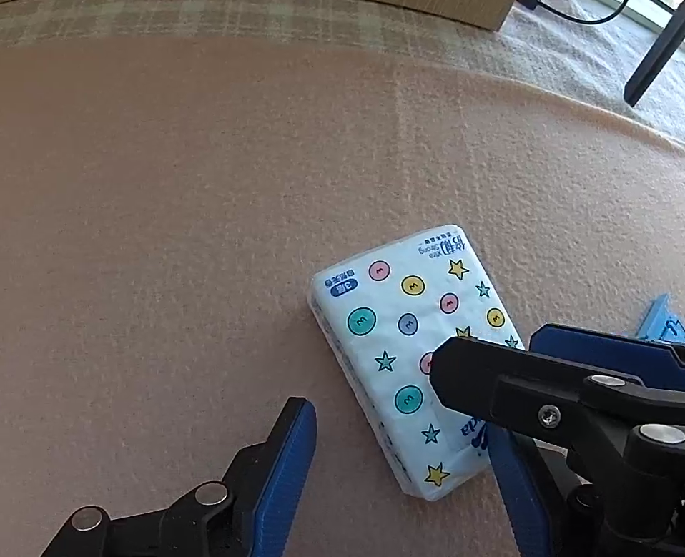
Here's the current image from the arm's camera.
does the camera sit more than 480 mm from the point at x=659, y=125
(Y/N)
N
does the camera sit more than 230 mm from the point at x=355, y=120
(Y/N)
N
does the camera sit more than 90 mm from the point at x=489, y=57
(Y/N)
Y
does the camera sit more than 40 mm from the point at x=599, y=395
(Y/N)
Y
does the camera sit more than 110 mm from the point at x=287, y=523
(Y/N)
N
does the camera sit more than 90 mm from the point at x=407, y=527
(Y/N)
Y
